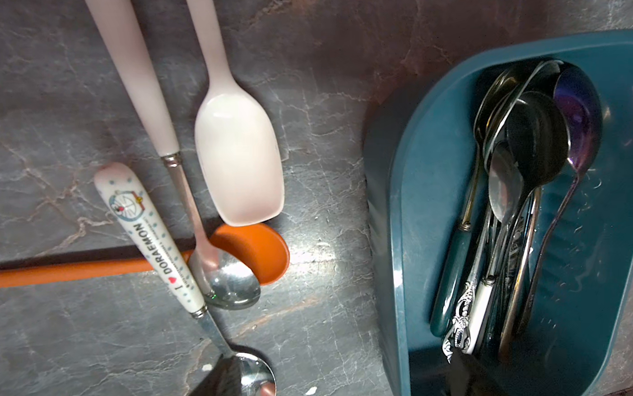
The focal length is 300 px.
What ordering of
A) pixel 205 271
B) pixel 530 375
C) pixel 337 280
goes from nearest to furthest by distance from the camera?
pixel 205 271
pixel 337 280
pixel 530 375

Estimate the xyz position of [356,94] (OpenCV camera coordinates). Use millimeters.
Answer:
(23, -54, 170)

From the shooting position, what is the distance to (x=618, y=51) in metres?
0.130

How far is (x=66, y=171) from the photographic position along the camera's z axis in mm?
154

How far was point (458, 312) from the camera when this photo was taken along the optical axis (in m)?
0.216

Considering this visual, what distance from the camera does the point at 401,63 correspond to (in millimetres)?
170

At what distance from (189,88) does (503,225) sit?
0.657 feet

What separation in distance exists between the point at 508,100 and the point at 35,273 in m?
0.254

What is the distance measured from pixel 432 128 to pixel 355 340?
15.2 cm

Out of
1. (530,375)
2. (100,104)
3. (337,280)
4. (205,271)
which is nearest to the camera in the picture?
(100,104)

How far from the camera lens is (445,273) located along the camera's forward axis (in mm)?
213

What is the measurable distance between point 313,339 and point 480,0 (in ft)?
0.749

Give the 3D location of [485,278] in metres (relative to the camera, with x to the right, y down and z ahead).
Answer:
(0.123, 0.055, 0.210)

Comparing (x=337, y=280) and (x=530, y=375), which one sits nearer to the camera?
(x=337, y=280)

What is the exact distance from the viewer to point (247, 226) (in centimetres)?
16.7

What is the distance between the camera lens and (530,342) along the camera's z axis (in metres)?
0.244

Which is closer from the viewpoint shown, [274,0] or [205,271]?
[274,0]

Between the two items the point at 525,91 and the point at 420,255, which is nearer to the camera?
the point at 525,91

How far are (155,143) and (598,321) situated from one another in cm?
29.7

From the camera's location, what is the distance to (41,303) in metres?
0.171

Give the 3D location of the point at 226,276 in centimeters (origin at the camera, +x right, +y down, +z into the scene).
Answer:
(-4.8, 4.0, 17.3)

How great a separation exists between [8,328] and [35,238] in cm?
5.0

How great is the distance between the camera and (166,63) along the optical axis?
149 mm
